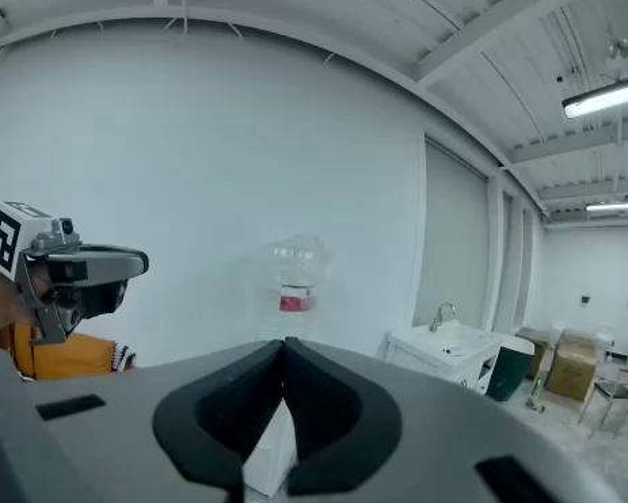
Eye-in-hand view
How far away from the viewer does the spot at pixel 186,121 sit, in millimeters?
911mm.
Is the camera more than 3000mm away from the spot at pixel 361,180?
Nope.
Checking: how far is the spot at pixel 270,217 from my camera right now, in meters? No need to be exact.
1.12m.
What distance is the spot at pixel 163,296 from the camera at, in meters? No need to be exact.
0.90m.
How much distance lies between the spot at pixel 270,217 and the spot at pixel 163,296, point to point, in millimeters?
727mm.
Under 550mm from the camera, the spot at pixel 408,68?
Nope.
